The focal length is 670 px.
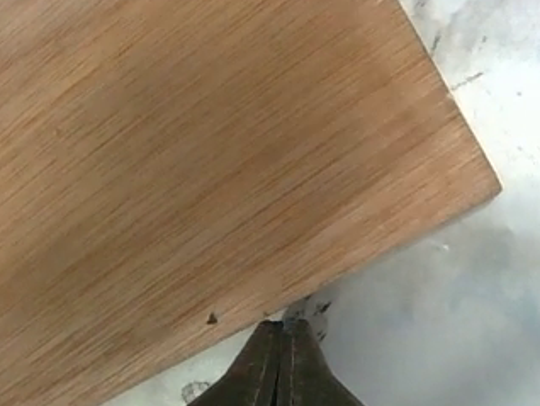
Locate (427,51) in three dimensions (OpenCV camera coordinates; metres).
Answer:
(0.034, -0.033, 0.145)

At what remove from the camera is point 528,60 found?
0.138 metres

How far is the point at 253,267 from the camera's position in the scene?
0.143m

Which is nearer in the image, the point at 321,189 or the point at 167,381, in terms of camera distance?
the point at 321,189

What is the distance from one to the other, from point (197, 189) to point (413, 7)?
2.41 inches

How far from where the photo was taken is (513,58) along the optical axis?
13.9 cm

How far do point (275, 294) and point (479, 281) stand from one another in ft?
0.144

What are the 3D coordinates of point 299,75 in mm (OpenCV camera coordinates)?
(6, -26, 140)

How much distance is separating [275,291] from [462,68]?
0.062m

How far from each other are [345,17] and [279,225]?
0.045 meters

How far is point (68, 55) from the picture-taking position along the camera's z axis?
15.4cm

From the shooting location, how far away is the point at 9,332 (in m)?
0.160

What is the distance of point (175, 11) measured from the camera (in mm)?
147

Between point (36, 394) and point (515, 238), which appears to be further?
point (36, 394)

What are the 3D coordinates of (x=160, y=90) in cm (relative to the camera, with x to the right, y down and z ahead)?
(-2.4, -2.4, 14.8)

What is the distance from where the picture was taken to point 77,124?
0.154m

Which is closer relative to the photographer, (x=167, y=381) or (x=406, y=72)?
(x=406, y=72)

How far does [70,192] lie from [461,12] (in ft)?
0.311

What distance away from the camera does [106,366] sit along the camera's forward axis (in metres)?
0.154

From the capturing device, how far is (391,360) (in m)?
0.145
